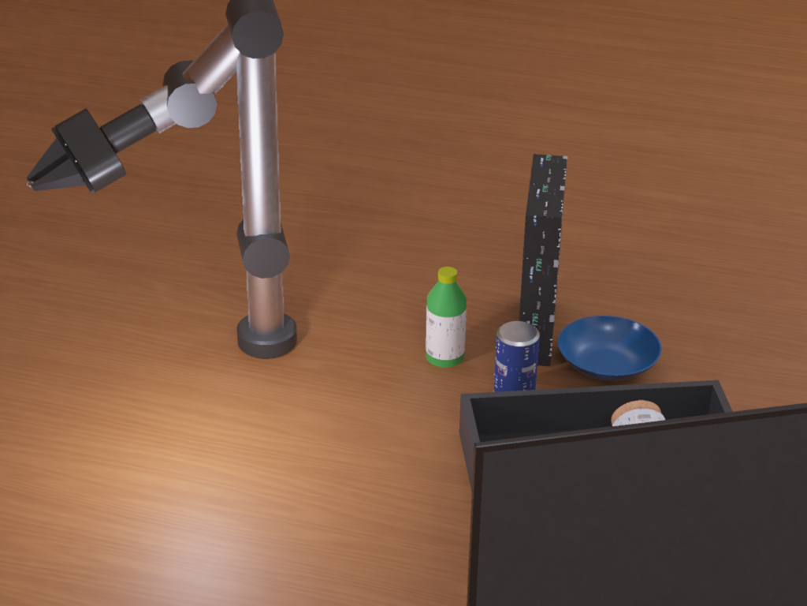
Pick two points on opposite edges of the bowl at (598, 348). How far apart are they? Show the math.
True size ≈ 16.5 cm
Opposite edges: (559, 348), (661, 348)
Apparent size = 661 - 559 = 102 px
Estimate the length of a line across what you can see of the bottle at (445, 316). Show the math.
True size ≈ 6.2 cm
Opposite edges: (426, 316), (465, 317)
Apparent size = sqrt((465 - 426)^2 + (317 - 316)^2) = 39 px
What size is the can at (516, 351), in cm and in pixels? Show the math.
True size ≈ 10.8 cm
Opposite edges: (515, 390), (518, 321)
Apparent size = sqrt((518 - 515)^2 + (390 - 321)^2) = 69 px
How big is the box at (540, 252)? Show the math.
True size ≈ 28.1 cm
Opposite edges: (535, 326), (548, 155)
Apparent size = sqrt((548 - 535)^2 + (326 - 155)^2) = 171 px
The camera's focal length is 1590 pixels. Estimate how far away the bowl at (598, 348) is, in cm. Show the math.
Distance from the camera = focal length * true size / apparent size = 1590 * 16.5 / 102 = 257.2 cm
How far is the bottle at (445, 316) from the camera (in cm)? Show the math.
Distance from the camera = focal length * true size / apparent size = 1590 * 6.2 / 39 = 252.8 cm
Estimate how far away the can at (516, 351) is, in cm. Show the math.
Distance from the camera = focal length * true size / apparent size = 1590 * 10.8 / 69 = 248.9 cm
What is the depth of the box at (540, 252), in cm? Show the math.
Distance from the camera = focal length * true size / apparent size = 1590 * 28.1 / 171 = 261.3 cm
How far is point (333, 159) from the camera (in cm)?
316.9
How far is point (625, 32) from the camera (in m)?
3.691
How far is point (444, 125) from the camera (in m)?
3.298
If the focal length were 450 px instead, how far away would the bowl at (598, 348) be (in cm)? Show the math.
Distance from the camera = focal length * true size / apparent size = 450 * 16.5 / 102 = 72.8 cm
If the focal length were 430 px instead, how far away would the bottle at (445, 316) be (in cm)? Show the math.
Distance from the camera = focal length * true size / apparent size = 430 * 6.2 / 39 = 68.4 cm
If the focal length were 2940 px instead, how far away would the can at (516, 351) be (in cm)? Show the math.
Distance from the camera = focal length * true size / apparent size = 2940 * 10.8 / 69 = 460.2 cm
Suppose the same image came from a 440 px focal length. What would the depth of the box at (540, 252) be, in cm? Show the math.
Distance from the camera = focal length * true size / apparent size = 440 * 28.1 / 171 = 72.3 cm
